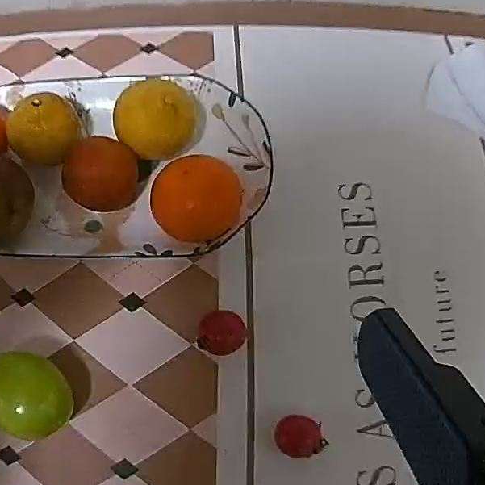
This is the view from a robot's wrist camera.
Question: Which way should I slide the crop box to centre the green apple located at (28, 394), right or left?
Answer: left

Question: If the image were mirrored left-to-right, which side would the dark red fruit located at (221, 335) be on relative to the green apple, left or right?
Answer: left

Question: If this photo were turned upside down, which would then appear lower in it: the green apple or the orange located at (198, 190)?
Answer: the orange

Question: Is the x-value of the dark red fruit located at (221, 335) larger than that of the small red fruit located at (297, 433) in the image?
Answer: no

